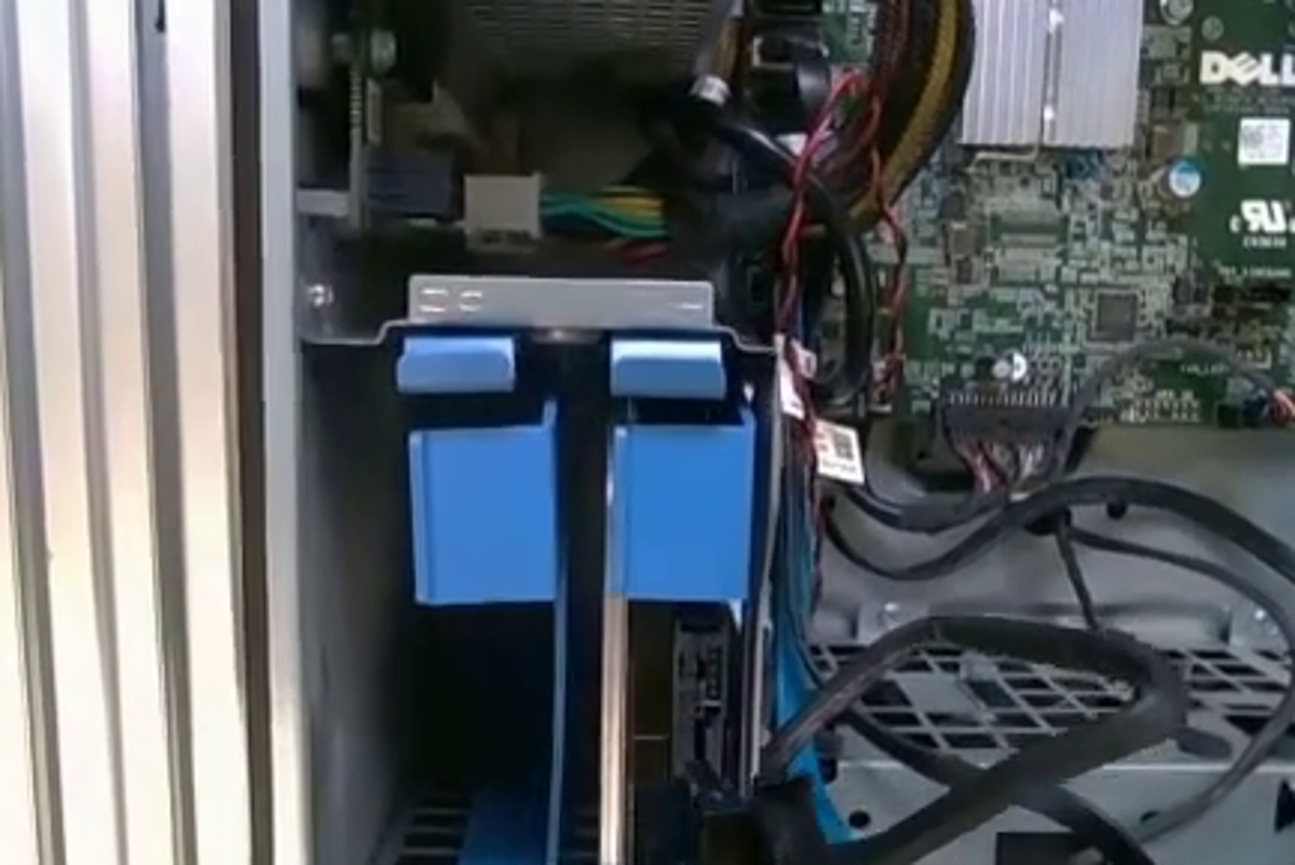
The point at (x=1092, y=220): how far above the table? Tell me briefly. Measured up from the table, the point at (x=1092, y=220) is at 1.5 cm.
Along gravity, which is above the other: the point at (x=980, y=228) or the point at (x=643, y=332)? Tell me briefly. The one that's higher is the point at (x=643, y=332).
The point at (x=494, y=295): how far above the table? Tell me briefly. The point at (x=494, y=295) is 15.0 cm above the table.
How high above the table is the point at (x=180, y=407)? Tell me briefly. Relative to the table, the height of the point at (x=180, y=407) is 0.0 cm.
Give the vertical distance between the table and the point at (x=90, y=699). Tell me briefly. The point at (x=90, y=699) is 0.0 cm above the table.
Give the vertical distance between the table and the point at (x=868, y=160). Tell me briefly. Measured up from the table, the point at (x=868, y=160) is at 7.5 cm.
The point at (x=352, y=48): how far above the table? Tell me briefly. The point at (x=352, y=48) is 13.5 cm above the table.
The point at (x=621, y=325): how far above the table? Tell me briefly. Relative to the table, the height of the point at (x=621, y=325) is 15.0 cm.
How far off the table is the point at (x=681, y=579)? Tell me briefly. Measured up from the table, the point at (x=681, y=579) is at 15.0 cm.
